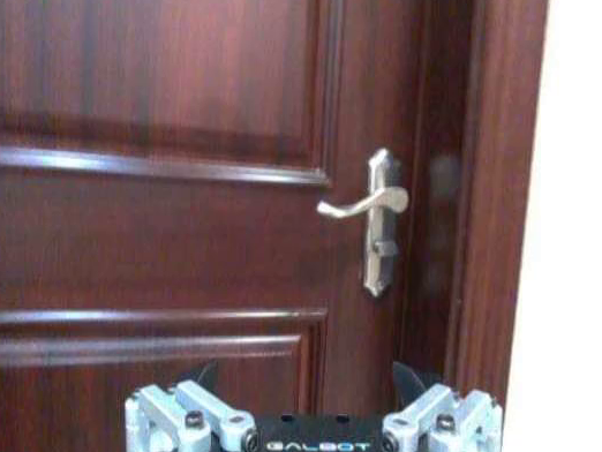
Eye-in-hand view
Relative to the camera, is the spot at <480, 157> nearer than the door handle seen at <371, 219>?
Yes
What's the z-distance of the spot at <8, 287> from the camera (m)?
Looks like 0.392 metres.
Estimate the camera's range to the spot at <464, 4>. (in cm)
Close to 44.0 centimetres.
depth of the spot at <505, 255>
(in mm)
Roughly 423 millimetres from the viewpoint.
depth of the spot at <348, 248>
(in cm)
About 48.5 centimetres.
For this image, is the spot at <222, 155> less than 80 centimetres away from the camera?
Yes
